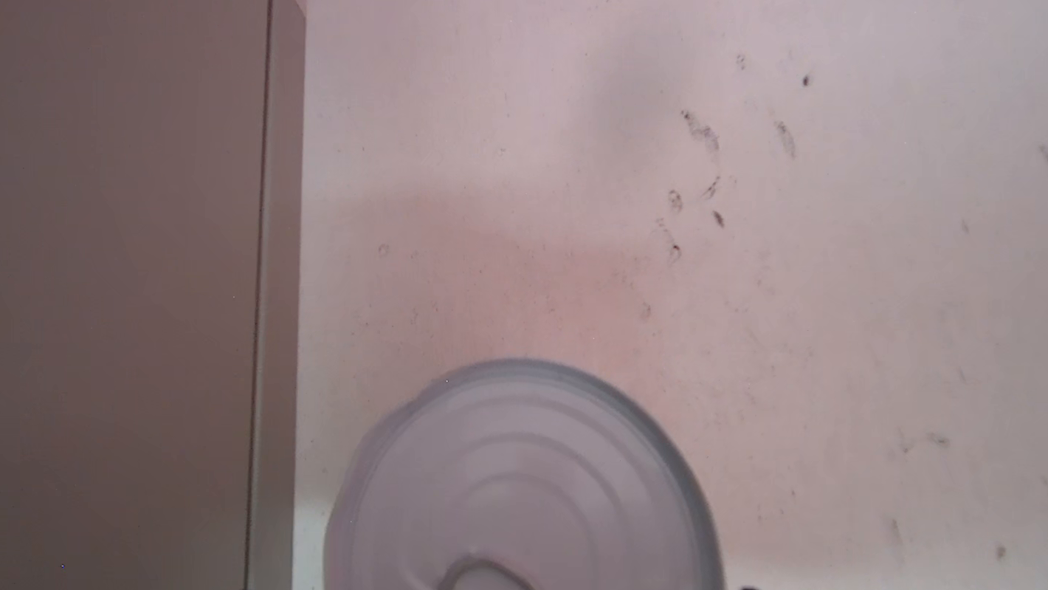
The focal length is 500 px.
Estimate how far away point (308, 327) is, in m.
0.178
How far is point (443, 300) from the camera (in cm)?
17.2
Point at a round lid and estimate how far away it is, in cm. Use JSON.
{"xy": [523, 568], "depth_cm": 9.5}
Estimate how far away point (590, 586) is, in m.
0.093
